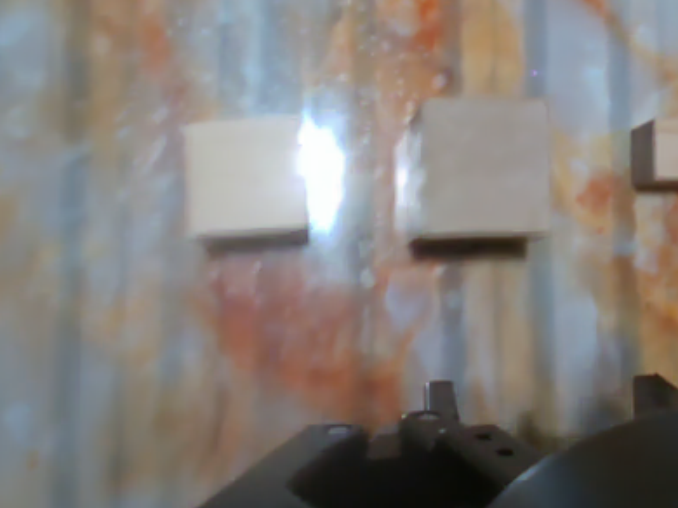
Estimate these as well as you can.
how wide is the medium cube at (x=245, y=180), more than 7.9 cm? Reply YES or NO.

NO

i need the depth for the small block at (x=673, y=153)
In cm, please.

38.0 cm

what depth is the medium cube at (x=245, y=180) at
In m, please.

0.336 m

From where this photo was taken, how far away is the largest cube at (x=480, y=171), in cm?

33.6 cm

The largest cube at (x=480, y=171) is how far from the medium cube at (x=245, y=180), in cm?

10.1 cm

